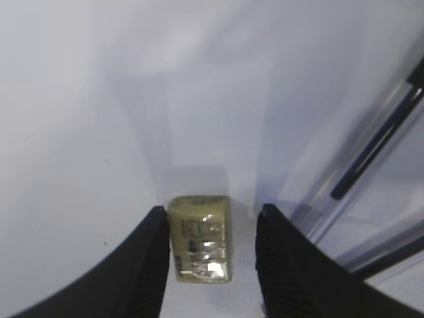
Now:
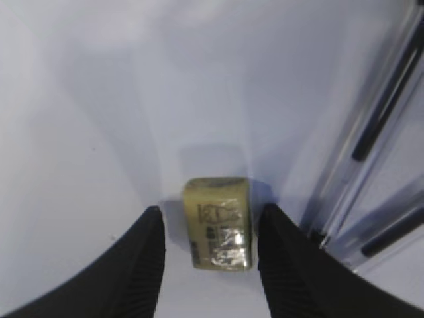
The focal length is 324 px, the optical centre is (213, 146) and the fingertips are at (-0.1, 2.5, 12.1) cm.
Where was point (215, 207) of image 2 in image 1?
[197, 222]
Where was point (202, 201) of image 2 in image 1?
[185, 216]
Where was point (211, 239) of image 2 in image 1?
[193, 252]
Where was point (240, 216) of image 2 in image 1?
[220, 231]
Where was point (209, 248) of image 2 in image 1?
[191, 261]
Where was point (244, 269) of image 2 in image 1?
[224, 282]
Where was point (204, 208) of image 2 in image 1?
[187, 223]
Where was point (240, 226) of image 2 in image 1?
[220, 240]
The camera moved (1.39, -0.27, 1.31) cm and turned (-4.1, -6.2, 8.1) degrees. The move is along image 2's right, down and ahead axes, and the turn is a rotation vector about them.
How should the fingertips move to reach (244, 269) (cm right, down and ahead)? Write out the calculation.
Match in image 1: (224, 282)
Lens distortion: small
With the camera's turn undone = (224, 282) rotated by (4.1, 6.2, -8.1) degrees = (276, 252)
Shift in x = 276 - 244 = 32 px
Pixels from centre = 276 - 213 = 63 px
Depth = (focal length · move right - pixels from centre · move ahead) / shift = (324 · 1.39 - 63 · 1.31) / 32 = (450.36 - 82.53) / 32 = 367.83 / 32 = 11.5 cm
Right of the camera = (x - centre x) · depth / focal length = (244 - 213) · 11.5 / 324 = 1.1 cm
Down from the camera = (y - centre y) · depth / focal length = (269 - 146) · 11.5 / 324 = 4.4 cm
Offset = (right, down, depth) - fingertips = (1.1, 4.4, 11.5) - (-0.1, 2.5, 12.1) = (1.2, 1.9, -0.6) cm
Is that point where the fingertips would close? maybe
